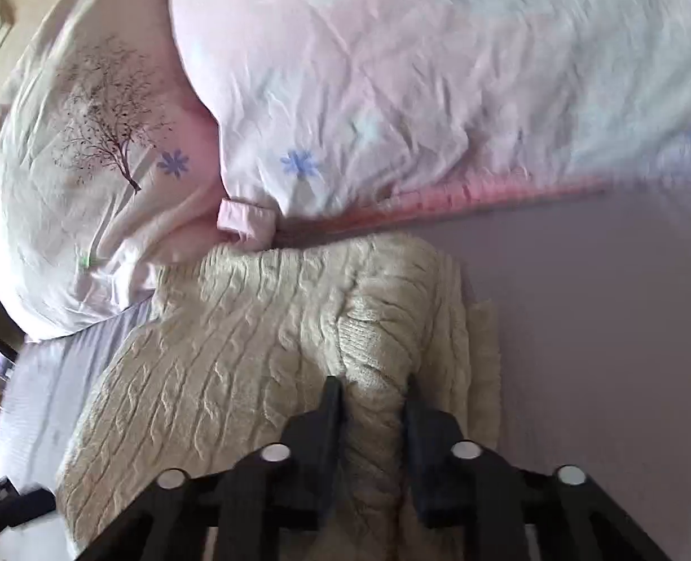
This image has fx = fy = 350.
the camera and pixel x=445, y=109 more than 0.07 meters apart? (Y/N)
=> Y.
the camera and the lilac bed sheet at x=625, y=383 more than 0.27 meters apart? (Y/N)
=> N.
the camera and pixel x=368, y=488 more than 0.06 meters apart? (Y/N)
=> Y.
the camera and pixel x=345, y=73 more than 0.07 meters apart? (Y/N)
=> Y.
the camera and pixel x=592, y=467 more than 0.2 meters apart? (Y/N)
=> N.
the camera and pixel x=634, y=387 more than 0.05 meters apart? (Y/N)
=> Y.
